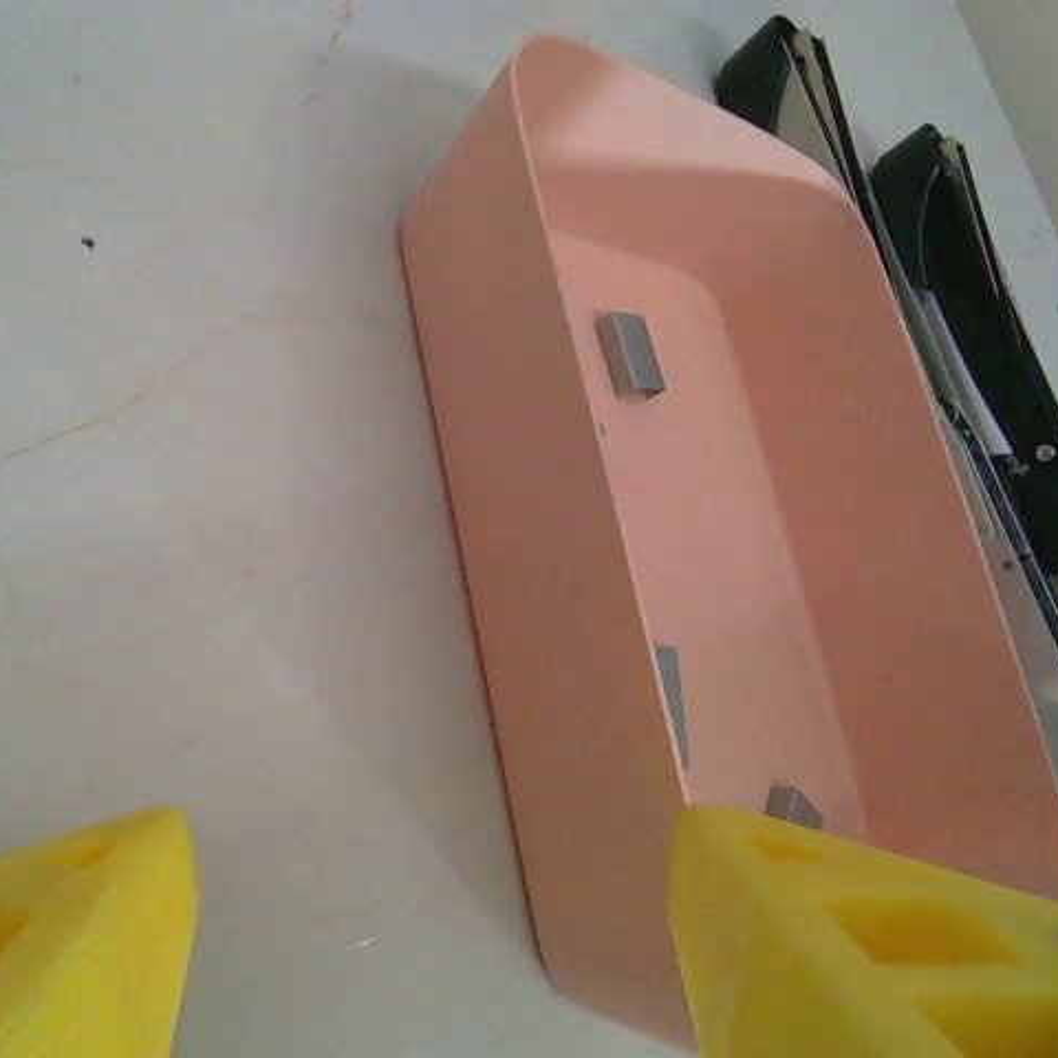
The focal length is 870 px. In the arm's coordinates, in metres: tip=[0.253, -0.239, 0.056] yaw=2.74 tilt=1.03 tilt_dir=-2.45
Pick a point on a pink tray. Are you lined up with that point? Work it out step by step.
Pink tray: at (761, 519)
Going straight down, the gripper lands at: (256, 865)
Error right in the image ≈ 0.138 m
Error up in the image ≈ 0.088 m
Image right, in the arm's axes = (cos(yaw), sin(yaw)) = (cos(2.74), sin(2.74)) = (-0.920, 0.391)
Image up, in the arm's axes = (-sin(yaw), cos(yaw)) = (-0.391, -0.920)
Move = error right × image right + error up × image up = 0.138 × (-0.920, 0.391) + 0.088 × (-0.391, -0.920) = (-0.161, -0.027) m
New position = tip + move = (0.253, -0.239) + (-0.161, -0.027) = (0.092, -0.266) m
Distance to move = √((-0.161)² + (-0.027)²) = 0.163 m
Lined up (within 0.02 m)? 0.163 ≥ 0.02, so no
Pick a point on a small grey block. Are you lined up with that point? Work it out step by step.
Small grey block: at (624, 336)
Going straight down, the gripper lands at: (256, 865)
Error right in the image ≈ 0.082 m
Error up in the image ≈ 0.119 m
Image right, in the arm's axes = (cos(yaw), sin(yaw)) = (cos(2.74), sin(2.74)) = (-0.920, 0.391)
Image up, in the arm's axes = (-sin(yaw), cos(yaw)) = (-0.391, -0.920)
Move = error right × image right + error up × image up = 0.082 × (-0.920, 0.391) + 0.119 × (-0.391, -0.920) = (-0.122, -0.077) m
New position = tip + move = (0.253, -0.239) + (-0.122, -0.077) = (0.131, -0.316) m
Distance to move = √((-0.122)² + (-0.077)²) = 0.144 m
Lined up (within 0.02 m)? 0.144 ≥ 0.02, so no
